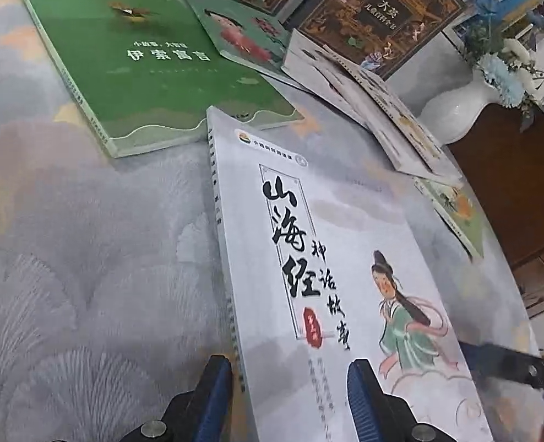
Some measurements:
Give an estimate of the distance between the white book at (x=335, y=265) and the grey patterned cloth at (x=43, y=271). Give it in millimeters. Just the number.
140
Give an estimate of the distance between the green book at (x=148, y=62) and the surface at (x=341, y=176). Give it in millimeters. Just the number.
156
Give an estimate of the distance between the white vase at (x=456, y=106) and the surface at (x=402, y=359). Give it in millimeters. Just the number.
547
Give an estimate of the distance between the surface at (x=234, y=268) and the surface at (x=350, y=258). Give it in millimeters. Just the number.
80
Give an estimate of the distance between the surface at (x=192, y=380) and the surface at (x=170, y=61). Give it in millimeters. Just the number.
196
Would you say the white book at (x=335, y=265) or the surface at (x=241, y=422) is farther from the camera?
white book at (x=335, y=265)
